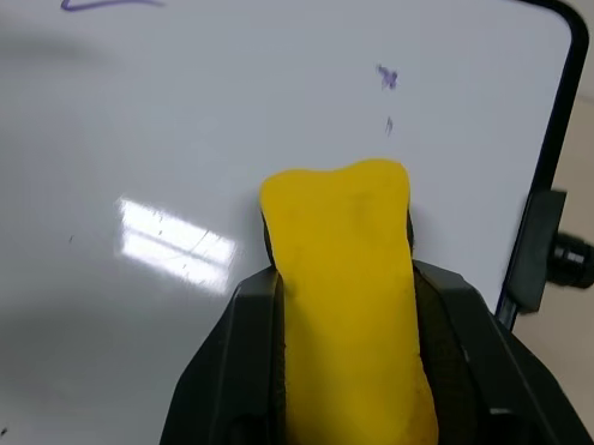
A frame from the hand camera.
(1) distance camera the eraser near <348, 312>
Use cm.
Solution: From the viewpoint of this photo, the eraser near <348, 312> is 9.1 centimetres away.
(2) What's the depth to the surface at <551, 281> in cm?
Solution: In this image, the depth of the surface at <551, 281> is roughly 12.9 centimetres.
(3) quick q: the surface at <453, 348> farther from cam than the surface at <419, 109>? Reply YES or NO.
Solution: NO
